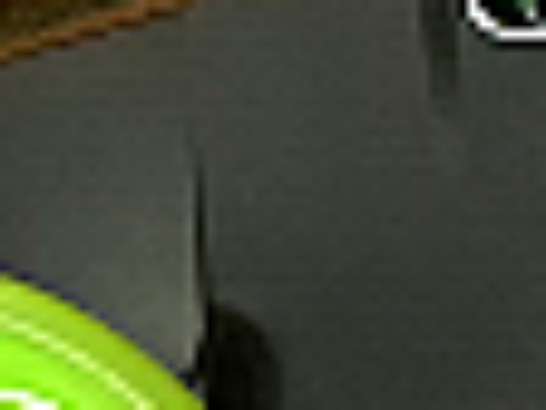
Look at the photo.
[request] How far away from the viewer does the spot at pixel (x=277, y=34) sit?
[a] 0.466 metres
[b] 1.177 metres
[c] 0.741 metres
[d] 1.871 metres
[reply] a
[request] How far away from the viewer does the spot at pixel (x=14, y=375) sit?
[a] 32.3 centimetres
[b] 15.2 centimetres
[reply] b
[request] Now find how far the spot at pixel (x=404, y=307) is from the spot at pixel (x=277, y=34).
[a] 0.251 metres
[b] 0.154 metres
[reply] b
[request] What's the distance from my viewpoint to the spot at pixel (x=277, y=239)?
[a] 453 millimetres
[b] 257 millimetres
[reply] a
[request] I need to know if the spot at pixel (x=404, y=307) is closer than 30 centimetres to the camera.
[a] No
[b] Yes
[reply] a
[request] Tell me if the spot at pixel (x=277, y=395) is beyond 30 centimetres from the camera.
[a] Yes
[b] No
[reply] a
